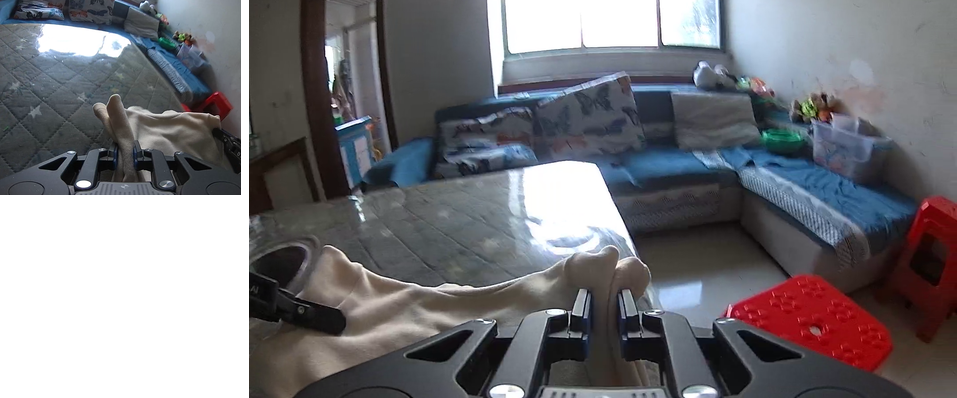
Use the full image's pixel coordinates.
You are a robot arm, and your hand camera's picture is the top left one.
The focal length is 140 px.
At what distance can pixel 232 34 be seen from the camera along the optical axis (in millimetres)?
1324

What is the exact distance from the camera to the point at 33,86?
0.706ft

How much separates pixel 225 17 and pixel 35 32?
2.25 meters

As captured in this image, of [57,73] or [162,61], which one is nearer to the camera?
[57,73]

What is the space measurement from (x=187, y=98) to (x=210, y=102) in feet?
1.19

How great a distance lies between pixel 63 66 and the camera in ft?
0.93

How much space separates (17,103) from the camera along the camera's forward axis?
0.18 metres

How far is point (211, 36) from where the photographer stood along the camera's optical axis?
64.46 inches

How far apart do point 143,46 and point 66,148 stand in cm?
166.0

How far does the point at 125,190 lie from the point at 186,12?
8.810ft

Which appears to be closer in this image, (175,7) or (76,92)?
(76,92)

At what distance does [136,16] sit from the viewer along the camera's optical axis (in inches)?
73.54

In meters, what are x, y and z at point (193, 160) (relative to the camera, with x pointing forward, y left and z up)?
(0.081, -0.050, -0.042)

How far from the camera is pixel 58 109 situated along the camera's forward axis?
8.12 inches

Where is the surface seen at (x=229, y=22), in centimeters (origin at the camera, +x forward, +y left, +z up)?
(132.8, -149.2, 109.7)

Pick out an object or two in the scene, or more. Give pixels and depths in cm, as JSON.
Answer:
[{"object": "cream garment", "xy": [172, 128], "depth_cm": 21.4}, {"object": "quilted grey table cover", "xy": [48, 82], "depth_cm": 23.8}]

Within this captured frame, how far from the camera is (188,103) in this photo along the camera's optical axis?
4.434 feet

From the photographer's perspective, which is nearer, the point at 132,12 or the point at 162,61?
the point at 162,61
